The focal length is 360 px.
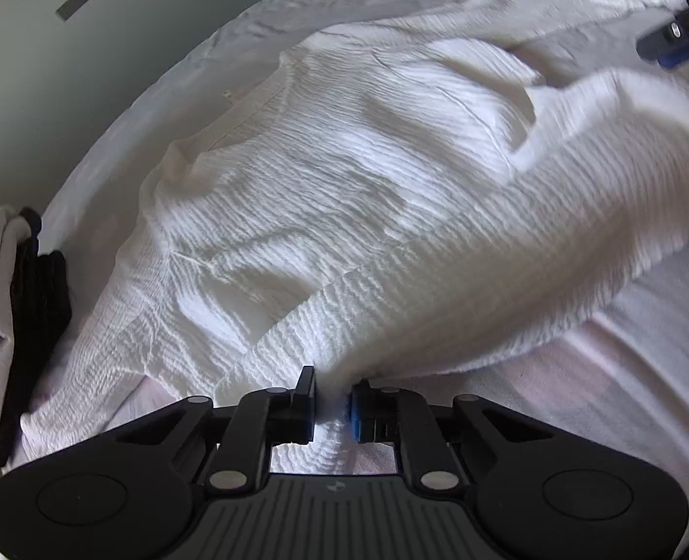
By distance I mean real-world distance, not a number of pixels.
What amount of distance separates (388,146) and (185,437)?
0.261 meters

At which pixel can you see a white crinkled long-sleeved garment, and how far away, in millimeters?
(333, 184), 288 millimeters

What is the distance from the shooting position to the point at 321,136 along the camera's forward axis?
1.088ft

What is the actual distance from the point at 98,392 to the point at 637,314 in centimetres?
42.4

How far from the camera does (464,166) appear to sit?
246 mm

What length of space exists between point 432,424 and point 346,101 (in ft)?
1.129

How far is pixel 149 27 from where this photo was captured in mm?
1169

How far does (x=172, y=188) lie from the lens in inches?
14.68

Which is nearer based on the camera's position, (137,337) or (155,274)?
(137,337)

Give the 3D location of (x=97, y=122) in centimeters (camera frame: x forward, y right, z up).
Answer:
(132.4, -119.1, 77.5)

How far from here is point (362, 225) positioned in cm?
25.3

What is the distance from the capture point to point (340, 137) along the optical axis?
31.7 cm

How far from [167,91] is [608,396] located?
0.964 metres

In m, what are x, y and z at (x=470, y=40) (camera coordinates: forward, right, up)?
(0.291, 0.129, 0.243)

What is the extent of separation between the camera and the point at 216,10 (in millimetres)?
1276

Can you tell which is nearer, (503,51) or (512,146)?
(512,146)

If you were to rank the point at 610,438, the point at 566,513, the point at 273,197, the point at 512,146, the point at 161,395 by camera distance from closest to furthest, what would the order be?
the point at 566,513 → the point at 610,438 → the point at 512,146 → the point at 161,395 → the point at 273,197

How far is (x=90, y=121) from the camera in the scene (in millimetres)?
1292
